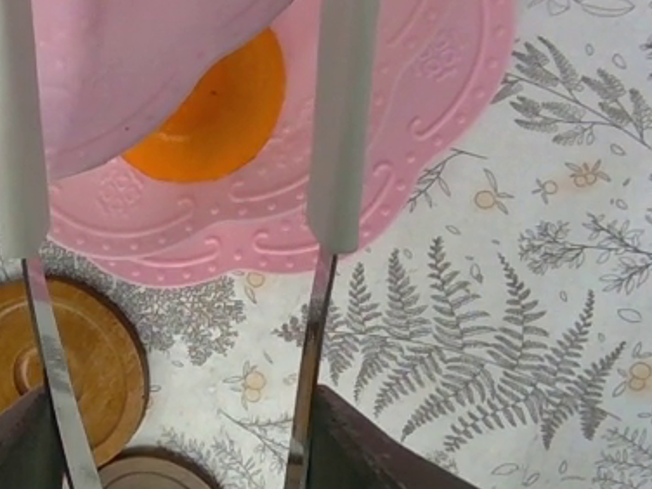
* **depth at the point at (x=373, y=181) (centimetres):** 34.8
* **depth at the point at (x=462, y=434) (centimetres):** 37.7
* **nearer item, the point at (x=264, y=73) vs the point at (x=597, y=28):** point at (x=264, y=73)
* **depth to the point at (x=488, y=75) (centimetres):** 34.6
